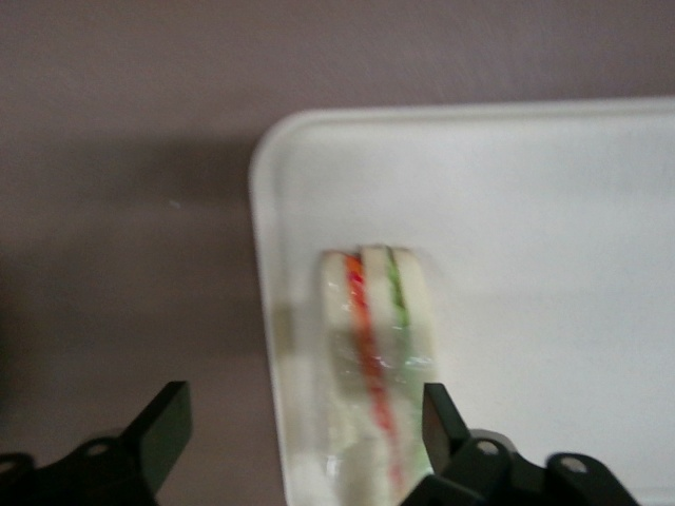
<question>Project the fingertip-to-cream tray near [548, 265] vector onto the approach axis: how long is it, in inches? Number only.</question>
<answer>2.6</answer>
<question>Is the sandwich near [374, 359] to the gripper's left or to its right?</question>
<answer>right</answer>
<question>Find how much the cream tray near [548, 265] is above or below the end effector axis, per the wrist camera. Measure in inches.</question>
<answer>up: 1.5</answer>
